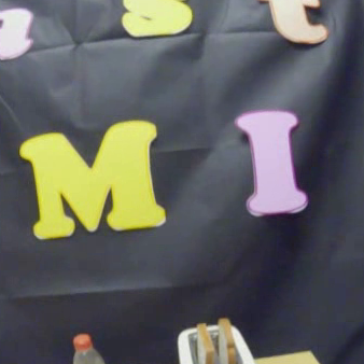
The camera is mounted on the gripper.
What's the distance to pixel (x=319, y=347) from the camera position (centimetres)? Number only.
81.9
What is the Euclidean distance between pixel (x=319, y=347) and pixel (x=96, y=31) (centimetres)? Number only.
116.2
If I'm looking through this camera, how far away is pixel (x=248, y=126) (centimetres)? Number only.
83.6
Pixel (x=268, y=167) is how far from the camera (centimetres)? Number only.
83.6
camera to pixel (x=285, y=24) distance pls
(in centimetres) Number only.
85.3
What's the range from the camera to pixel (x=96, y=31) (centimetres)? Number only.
81.7
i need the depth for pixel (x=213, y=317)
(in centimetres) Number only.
82.3
